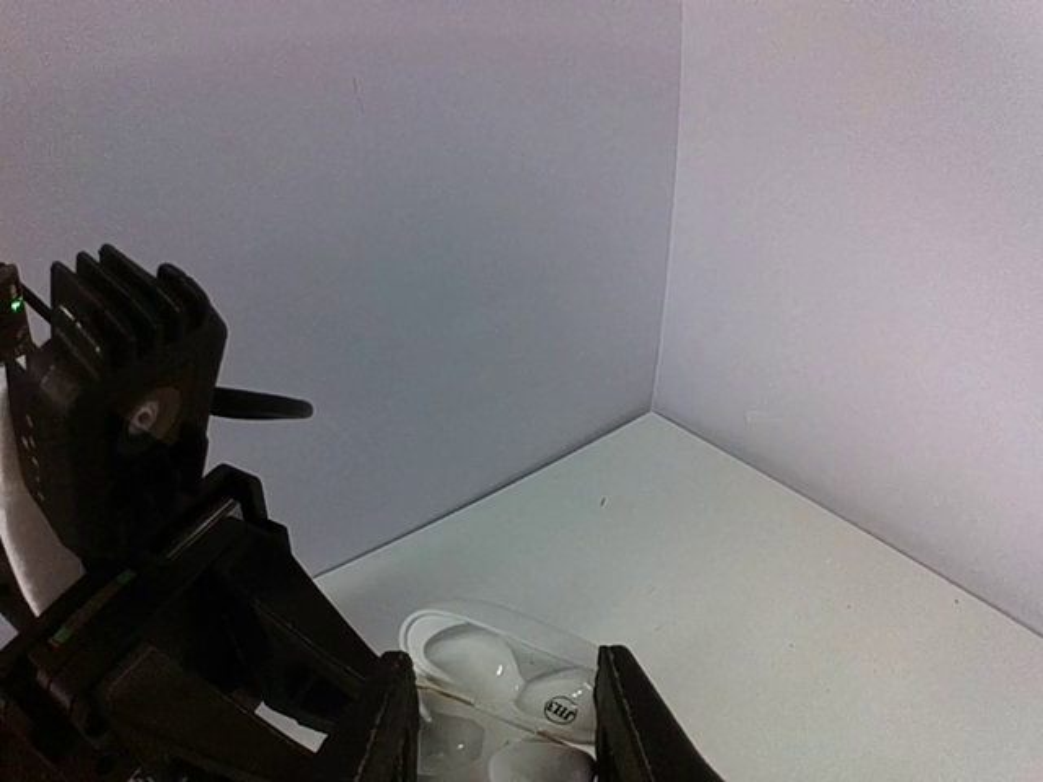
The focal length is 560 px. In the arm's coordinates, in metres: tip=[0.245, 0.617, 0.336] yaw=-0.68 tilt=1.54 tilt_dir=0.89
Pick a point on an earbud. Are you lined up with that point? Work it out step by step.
Earbud: at (541, 761)
Spot straight below the gripper: (508, 729)
Gap right in the picture ≈ 0.006 m
Gap up in the picture ≈ -0.008 m
Picture right, in the arm's axes = (cos(yaw), sin(yaw)) = (cos(-0.68), sin(-0.68)) = (0.778, -0.629)
Picture up, in the arm's axes = (-sin(yaw), cos(yaw)) = (0.629, 0.778)
Move = gap right × picture right + gap up × picture up = 0.006 × (0.778, -0.629) + (-0.008) × (0.629, 0.778) = (0.000, -0.010) m
Goal = tip + move = (0.245, 0.617) + (0.000, -0.010) = (0.245, 0.607) m
Length of the move = √(0.000² + (-0.010)²) = 0.010 m
Lined up (within 0.02 m)? 0.010 < 0.02, so yes
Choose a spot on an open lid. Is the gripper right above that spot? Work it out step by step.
Open lid: at (506, 649)
Spot straight below the gripper: (508, 729)
Gap right in the picture ≈ -0.001 m
Gap up in the picture ≈ 0.014 m
Picture right, in the arm's axes = (cos(yaw), sin(yaw)) = (cos(-0.68), sin(-0.68)) = (0.778, -0.629)
Picture up, in the arm's axes = (-sin(yaw), cos(yaw)) = (0.629, 0.778)
Move = gap right × picture right + gap up × picture up = -0.001 × (0.778, -0.629) + 0.014 × (0.629, 0.778) = (0.008, 0.012) m
Goal = tip + move = (0.245, 0.617) + (0.008, 0.012) = (0.253, 0.629) m
Length of the move = √(0.008² + 0.012²) = 0.014 m
Lined up (within 0.02 m)? 0.014 < 0.02, so yes
